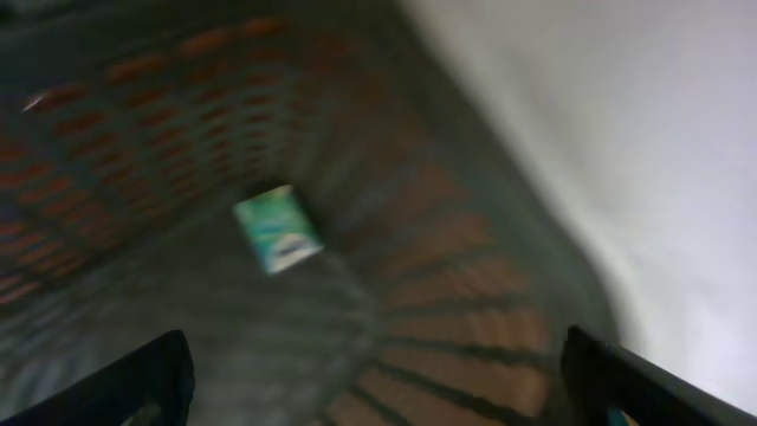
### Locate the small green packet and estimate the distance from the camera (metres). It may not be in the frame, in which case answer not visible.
(278,228), 0.388 m

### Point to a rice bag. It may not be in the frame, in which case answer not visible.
not visible

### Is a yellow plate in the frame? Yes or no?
No.

